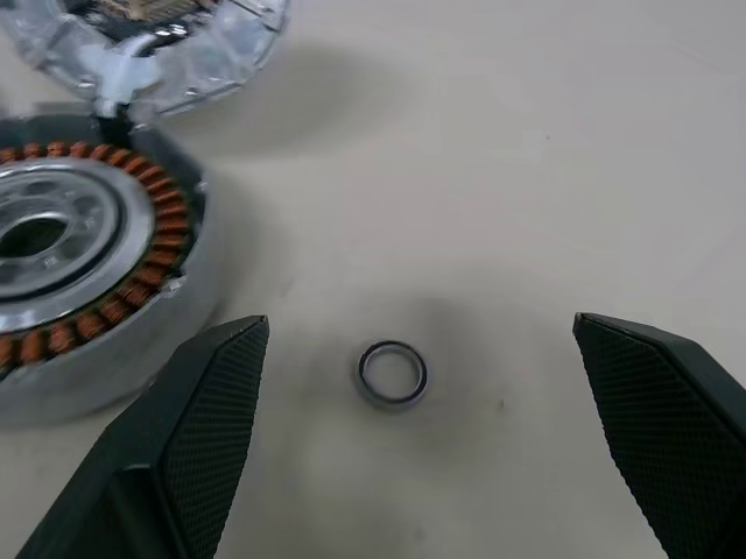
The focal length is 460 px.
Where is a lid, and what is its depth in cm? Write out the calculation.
Location: (154, 57)
Endpoints: (27, 60), (265, 60)
Size in the image = 265 - 27 = 238 px
Real size ~ 7.1 cm
Distance from the camera = focal length * real size / size in the image = 460 * 7.1 / 238 = 13.7 cm
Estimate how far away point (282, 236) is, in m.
0.155
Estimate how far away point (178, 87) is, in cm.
14.0
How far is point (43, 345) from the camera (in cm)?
10.2
